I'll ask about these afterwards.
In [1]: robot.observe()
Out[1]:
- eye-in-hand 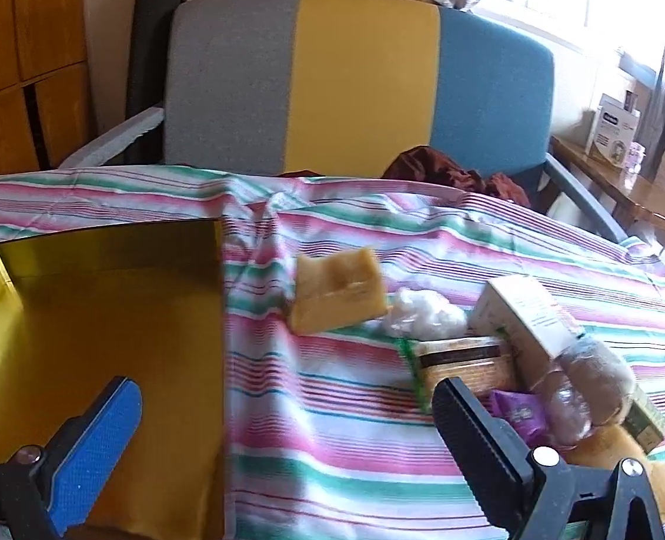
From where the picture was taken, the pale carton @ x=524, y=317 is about twenty-seven centimetres away.
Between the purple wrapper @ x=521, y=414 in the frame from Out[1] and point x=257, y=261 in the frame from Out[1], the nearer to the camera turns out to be the purple wrapper @ x=521, y=414 in the frame from Out[1].
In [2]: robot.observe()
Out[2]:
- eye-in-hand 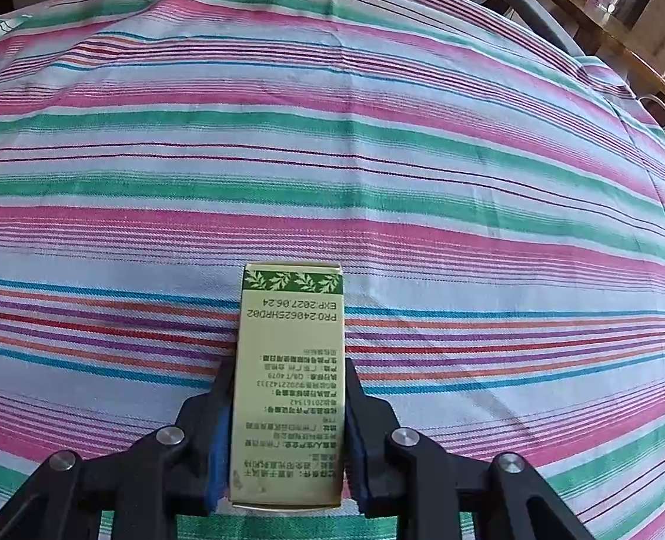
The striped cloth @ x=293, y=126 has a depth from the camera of seventeen centimetres.
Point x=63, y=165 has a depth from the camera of fourteen centimetres.
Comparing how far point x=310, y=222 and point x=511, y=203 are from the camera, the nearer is point x=310, y=222.
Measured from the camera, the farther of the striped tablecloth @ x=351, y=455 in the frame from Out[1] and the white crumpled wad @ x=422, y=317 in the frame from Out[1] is the white crumpled wad.
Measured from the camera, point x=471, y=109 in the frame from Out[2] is twenty-one centimetres away.
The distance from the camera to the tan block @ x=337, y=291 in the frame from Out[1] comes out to twenty-seven centimetres.
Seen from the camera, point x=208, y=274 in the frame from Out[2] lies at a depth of thirteen centimetres.
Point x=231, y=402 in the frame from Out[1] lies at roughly twenty-three centimetres from the camera.
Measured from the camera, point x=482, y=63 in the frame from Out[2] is twenty-four centimetres away.
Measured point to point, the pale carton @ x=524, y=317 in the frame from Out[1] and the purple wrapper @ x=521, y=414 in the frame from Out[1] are nine centimetres apart.
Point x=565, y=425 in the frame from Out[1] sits twenty-two centimetres from the camera.
